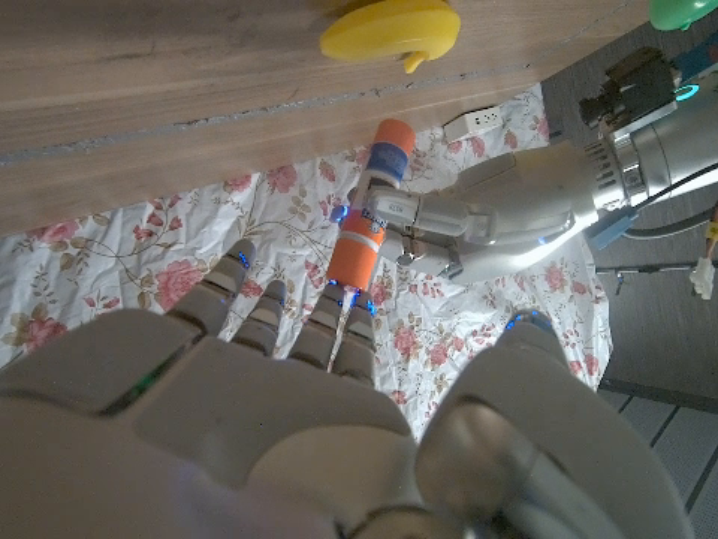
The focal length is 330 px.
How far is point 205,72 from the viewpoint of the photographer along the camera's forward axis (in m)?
0.266

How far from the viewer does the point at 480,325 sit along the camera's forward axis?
0.840 m

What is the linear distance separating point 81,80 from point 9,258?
399 millimetres

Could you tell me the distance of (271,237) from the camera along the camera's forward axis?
2.075 ft

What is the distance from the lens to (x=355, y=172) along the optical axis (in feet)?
2.378

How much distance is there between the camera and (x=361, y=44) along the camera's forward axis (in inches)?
10.68

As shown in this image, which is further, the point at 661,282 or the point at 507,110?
the point at 661,282

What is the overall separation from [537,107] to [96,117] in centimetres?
105.4

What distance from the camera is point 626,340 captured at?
6.391ft

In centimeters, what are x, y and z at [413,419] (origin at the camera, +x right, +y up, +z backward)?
(12.0, -31.0, -74.2)

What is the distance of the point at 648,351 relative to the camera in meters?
1.878

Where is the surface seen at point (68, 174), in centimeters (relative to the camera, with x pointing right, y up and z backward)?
(-30.6, 9.2, -33.7)

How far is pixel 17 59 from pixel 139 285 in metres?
0.401

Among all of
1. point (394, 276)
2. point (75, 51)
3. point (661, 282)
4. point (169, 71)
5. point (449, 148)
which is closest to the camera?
point (75, 51)

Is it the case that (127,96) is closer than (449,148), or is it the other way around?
(127,96)

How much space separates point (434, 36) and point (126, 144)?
307 millimetres

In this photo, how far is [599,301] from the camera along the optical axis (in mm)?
1057

